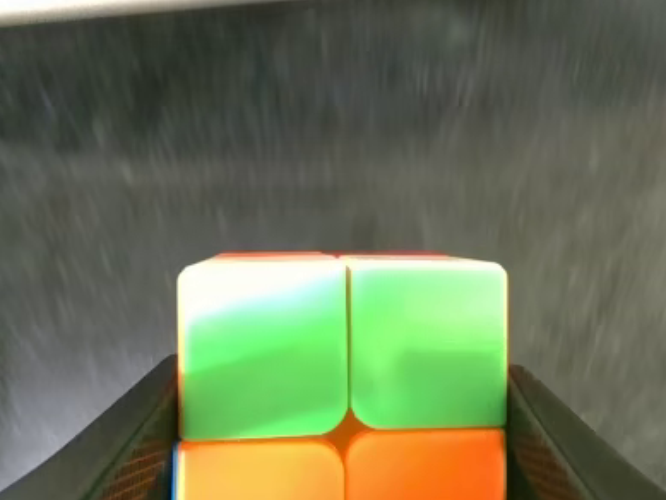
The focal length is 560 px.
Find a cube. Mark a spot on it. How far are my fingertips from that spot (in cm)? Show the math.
Where the fingertips would meet: at (348, 373), depth ≈ 9.9 cm
Cube: at (264, 322), depth ≈ 8.5 cm
Ahead = object depth - fingertip depth = 8.5 - 9.9 = -1.4 cm
Right of the fingertips ≈ -1.3 cm
Down from the fingertips ≈ -1.2 cm
Total distance = sqrt(ahead^2 + right^2 + down^2) = sqrt((-1.4)^2 + (-1.3)^2 + (-1.2)^2) = 2.3 cm
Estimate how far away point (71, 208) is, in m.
0.214
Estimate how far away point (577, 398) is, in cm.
21.6
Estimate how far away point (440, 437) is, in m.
0.083
